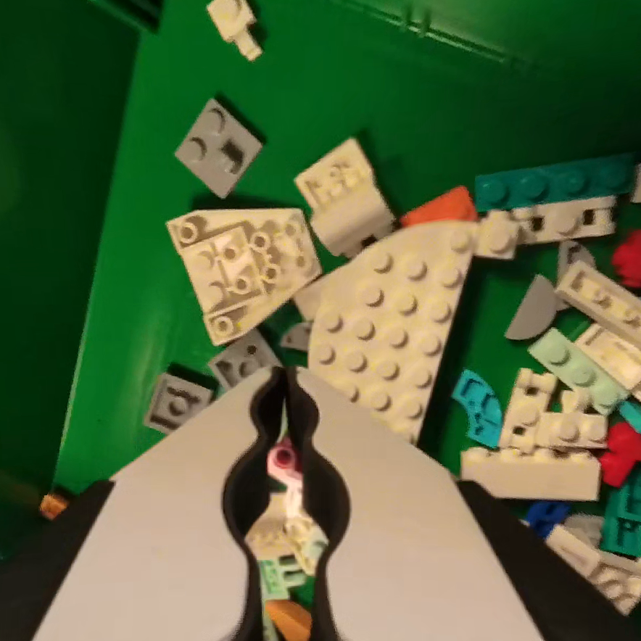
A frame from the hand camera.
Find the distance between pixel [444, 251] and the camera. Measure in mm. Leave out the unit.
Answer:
138
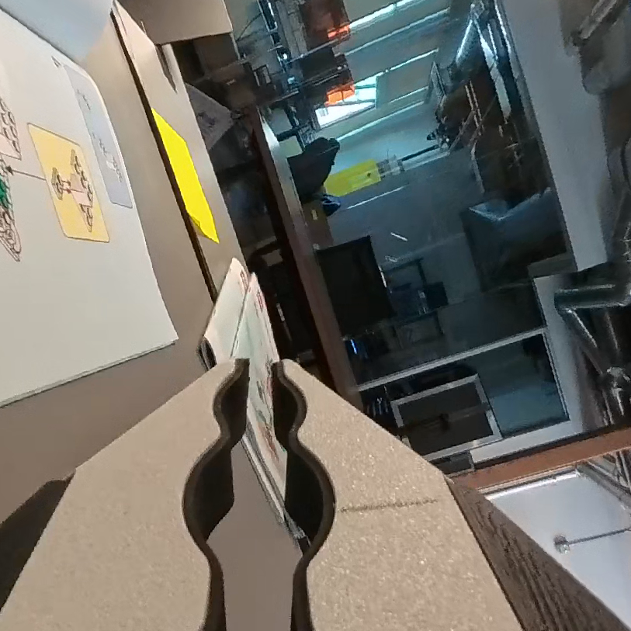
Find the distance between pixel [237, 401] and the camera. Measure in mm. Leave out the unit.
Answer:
125
